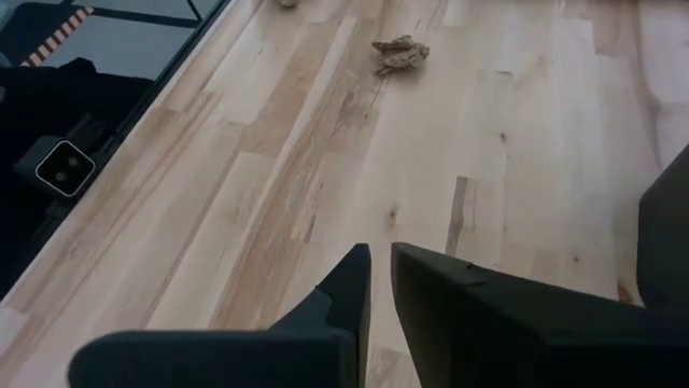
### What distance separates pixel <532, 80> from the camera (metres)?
Approximately 0.39m.

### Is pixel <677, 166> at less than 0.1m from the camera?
No.

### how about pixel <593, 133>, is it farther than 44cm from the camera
No.

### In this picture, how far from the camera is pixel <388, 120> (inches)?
Approximately 15in.

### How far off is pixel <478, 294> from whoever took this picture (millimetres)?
Approximately 62mm.

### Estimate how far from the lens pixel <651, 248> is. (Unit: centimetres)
Approximately 26cm.

